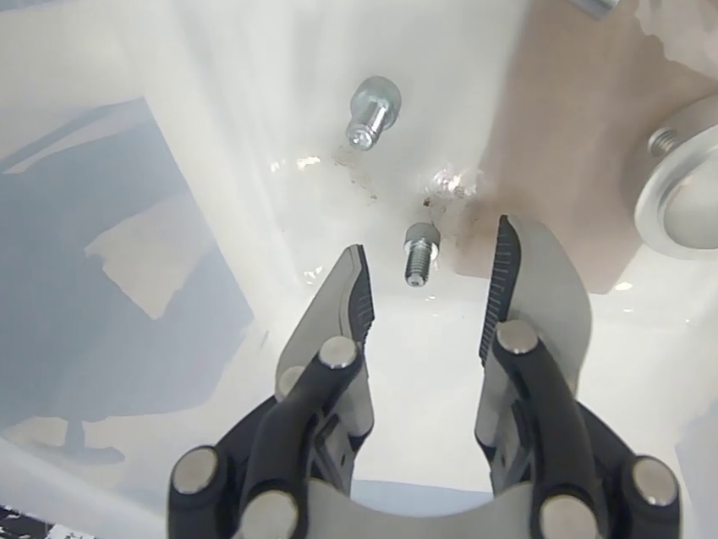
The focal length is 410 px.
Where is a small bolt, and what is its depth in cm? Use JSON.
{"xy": [376, 101], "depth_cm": 10.4}
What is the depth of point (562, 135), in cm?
11.2
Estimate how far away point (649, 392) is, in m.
0.22
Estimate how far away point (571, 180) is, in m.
0.12
